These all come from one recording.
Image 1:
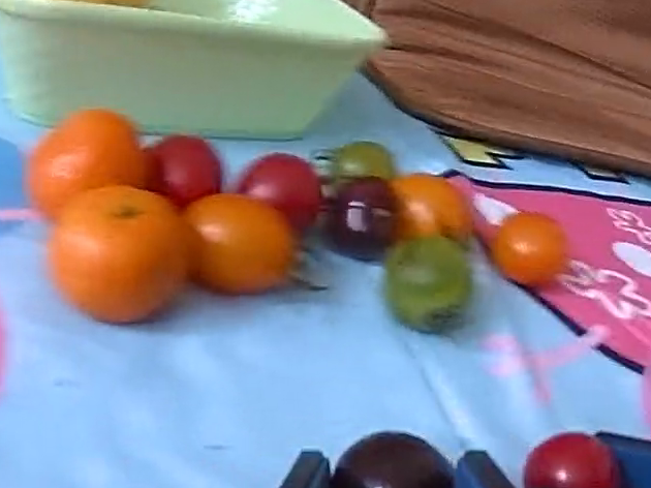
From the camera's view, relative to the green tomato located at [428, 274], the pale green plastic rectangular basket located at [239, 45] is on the left.
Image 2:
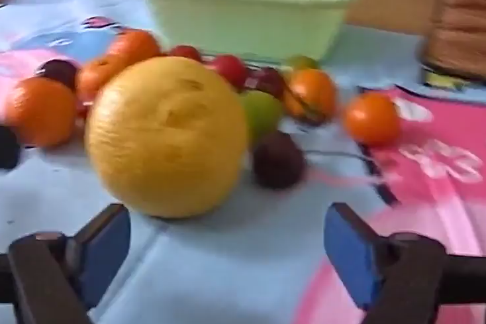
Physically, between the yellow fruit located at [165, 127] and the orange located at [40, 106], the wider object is the yellow fruit.
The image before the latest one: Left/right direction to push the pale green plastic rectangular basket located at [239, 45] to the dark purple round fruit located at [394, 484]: right.
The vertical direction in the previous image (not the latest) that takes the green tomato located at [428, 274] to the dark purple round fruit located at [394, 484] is down.
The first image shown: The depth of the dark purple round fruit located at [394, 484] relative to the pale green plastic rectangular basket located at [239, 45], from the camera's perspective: closer.
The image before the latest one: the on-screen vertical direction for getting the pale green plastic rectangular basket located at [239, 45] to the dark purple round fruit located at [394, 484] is down
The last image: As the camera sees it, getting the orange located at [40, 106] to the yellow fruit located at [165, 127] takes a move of 2.8 inches to the right, 0.3 inches down and 2.3 inches back.
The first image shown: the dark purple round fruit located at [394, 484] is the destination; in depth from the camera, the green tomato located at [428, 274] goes closer
